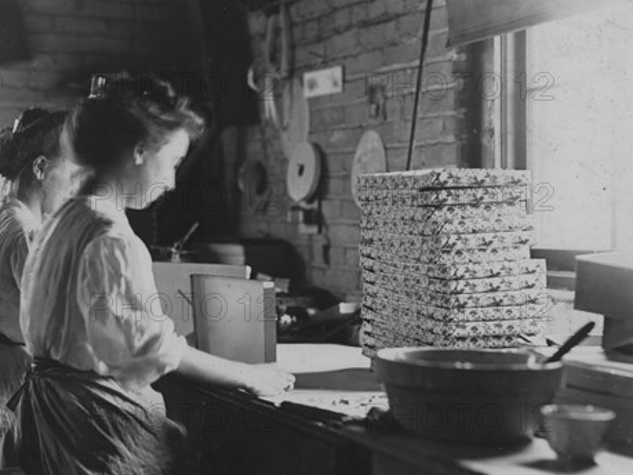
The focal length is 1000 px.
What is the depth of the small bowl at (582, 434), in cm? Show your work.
Edge pixels: (541, 416), (615, 416)
Real size ≈ 15.9 cm
Apparent size = 615 - 541 = 74 px
Distance = focal length × real size / apparent size = 1000 × 15.9 / 74 = 214.9 cm
